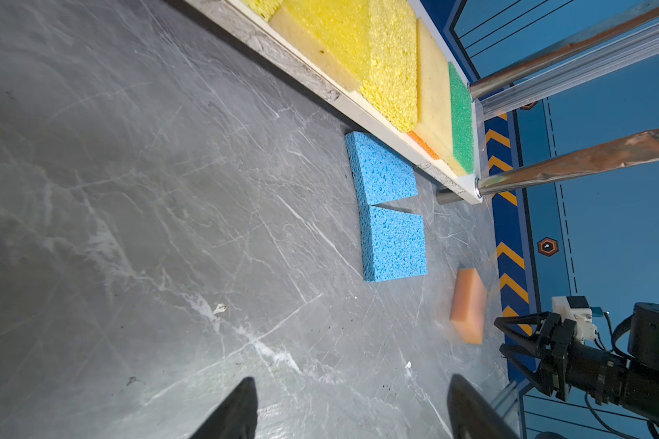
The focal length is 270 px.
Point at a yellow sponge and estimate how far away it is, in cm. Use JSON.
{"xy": [389, 89], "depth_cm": 21.9}
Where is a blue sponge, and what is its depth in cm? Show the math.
Position in the image: (391, 230)
Opposite edges: (391, 210), (395, 278)
Apparent size = sqrt((395 - 391)^2 + (278 - 210)^2) = 68 px
Actual size: about 7.5 cm
Distance from the camera = focal length * actual size / apparent size = 270 * 7.5 / 68 = 29.8 cm
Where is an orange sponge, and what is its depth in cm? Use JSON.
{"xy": [469, 303], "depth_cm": 46.4}
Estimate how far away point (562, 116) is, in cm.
71.9
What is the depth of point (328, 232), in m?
0.262
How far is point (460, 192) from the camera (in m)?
0.388
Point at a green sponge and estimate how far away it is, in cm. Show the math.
Position in the image: (458, 91)
Opposite edges: (459, 75), (464, 170)
Apparent size = sqrt((464 - 459)^2 + (170 - 75)^2) = 95 px
Actual size: about 12.1 cm
Distance from the camera = focal length * actual size / apparent size = 270 * 12.1 / 95 = 34.4 cm
